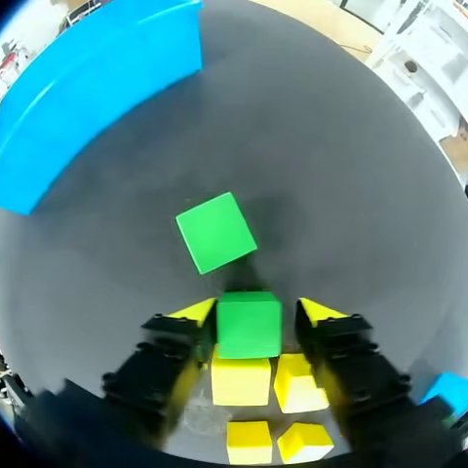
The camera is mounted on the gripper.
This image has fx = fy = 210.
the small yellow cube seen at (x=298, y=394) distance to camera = 8cm
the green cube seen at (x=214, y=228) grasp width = 3cm
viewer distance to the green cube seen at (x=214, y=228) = 9cm
